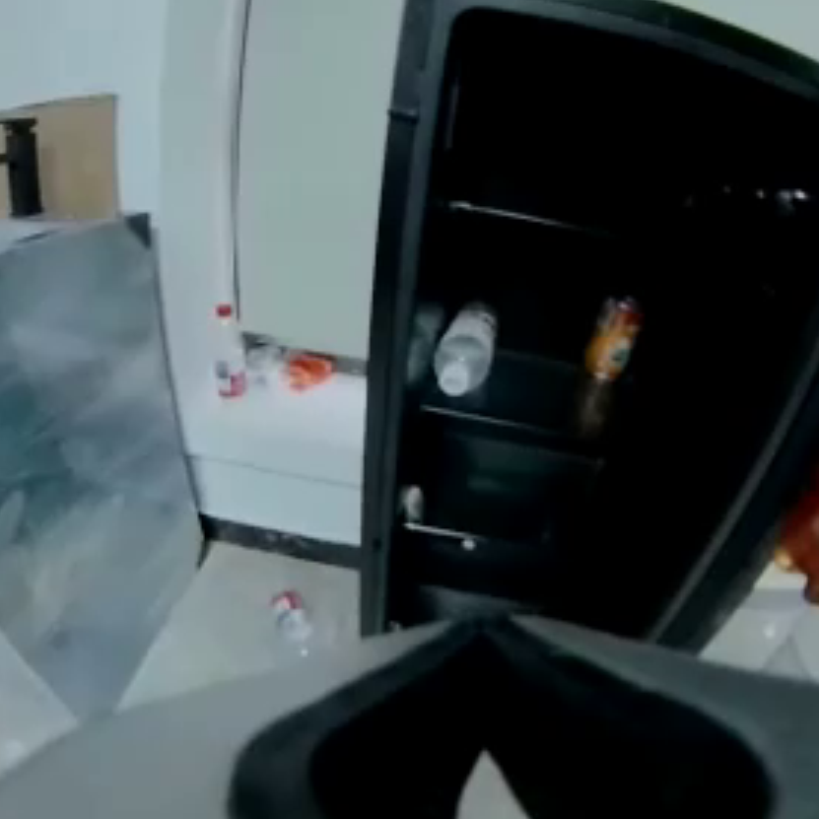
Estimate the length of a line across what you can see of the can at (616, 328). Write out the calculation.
Actual span: about 12.1 cm
Endpoints: (598, 379), (627, 299)
Apparent span = sqrt((627 - 598)^2 + (379 - 299)^2) = 85 px
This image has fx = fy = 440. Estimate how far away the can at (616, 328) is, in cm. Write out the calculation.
Depth = focal length * actual span / apparent span = 440 * 12.1 / 85 = 62.6 cm
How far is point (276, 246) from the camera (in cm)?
93.2
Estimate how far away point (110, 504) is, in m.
0.701
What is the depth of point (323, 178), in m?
0.857
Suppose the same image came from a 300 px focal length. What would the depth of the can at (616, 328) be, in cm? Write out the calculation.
Depth = focal length * actual span / apparent span = 300 * 12.1 / 85 = 42.7 cm
